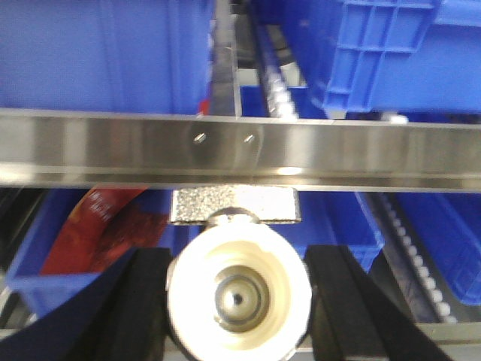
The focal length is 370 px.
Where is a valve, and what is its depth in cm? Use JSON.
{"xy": [197, 280], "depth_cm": 9.7}
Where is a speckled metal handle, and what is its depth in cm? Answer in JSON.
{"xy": [234, 205], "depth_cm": 10.4}
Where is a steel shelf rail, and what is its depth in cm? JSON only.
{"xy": [240, 147], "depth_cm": 41.4}
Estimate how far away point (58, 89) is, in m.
0.380
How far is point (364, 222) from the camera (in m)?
0.869
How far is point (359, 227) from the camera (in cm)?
88.6
